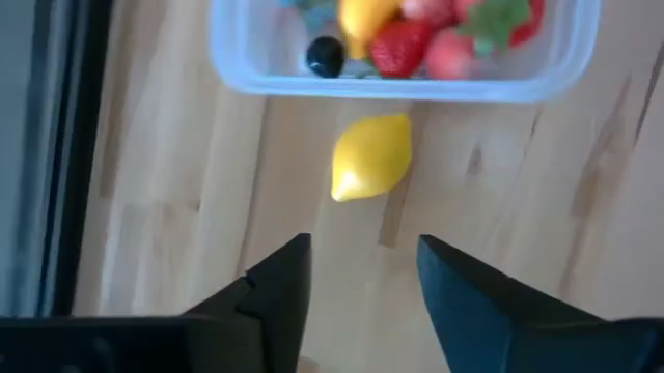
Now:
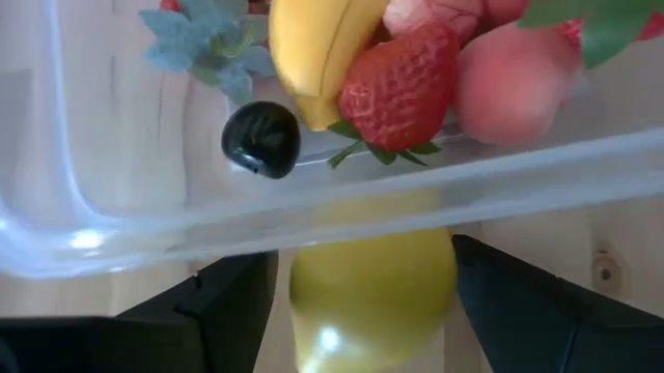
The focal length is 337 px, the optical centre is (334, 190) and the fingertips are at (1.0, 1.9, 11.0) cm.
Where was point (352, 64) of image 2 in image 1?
[380, 29]
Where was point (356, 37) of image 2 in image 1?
[386, 14]
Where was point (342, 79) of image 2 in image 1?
[374, 35]
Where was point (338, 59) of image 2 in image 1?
[374, 24]
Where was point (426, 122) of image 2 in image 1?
[409, 65]
